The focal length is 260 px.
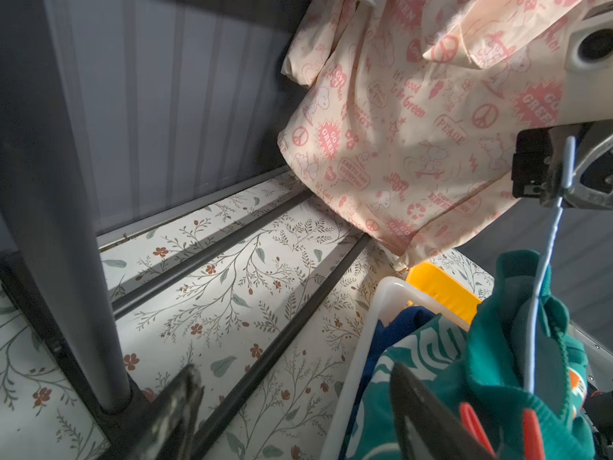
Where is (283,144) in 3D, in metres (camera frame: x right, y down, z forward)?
(-0.044, -0.150, 0.478)

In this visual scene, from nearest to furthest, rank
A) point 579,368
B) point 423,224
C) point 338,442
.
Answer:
point 338,442 < point 579,368 < point 423,224

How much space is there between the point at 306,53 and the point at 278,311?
38.8 cm

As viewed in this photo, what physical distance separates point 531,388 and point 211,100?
0.463 metres

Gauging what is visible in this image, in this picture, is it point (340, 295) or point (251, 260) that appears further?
point (340, 295)

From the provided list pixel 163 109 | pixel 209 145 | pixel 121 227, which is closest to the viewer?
pixel 163 109

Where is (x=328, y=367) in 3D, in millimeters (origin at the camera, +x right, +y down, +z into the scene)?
(29, 179, 361)

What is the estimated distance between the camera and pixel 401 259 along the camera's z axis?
488 millimetres

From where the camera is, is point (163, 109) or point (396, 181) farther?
point (396, 181)

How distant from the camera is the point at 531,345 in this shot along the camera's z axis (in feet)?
0.644

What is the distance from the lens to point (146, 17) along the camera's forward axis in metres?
0.258

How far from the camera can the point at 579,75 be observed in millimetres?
225

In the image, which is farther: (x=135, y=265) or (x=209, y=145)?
(x=209, y=145)

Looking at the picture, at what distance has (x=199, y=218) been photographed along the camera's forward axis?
442mm

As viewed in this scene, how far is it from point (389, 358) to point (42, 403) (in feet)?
1.092

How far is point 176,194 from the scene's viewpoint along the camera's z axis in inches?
17.83

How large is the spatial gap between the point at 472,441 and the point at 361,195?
1.582 feet

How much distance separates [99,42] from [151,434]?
325 mm

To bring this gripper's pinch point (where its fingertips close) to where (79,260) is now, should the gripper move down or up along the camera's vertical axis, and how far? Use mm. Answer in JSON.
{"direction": "up", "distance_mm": 40}

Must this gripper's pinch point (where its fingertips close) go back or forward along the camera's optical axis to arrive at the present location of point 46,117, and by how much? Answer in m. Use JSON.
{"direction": "back", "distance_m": 0.036}

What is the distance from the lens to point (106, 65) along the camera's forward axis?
0.834 ft

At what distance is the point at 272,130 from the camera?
1.871ft

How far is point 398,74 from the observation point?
412 millimetres

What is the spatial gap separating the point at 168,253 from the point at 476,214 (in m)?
0.469

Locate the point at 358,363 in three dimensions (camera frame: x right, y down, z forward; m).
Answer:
(0.051, 0.126, 0.263)

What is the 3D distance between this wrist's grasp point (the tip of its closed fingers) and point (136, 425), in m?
0.050

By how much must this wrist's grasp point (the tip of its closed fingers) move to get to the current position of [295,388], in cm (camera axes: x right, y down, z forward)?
(-0.9, 13.7, 23.0)
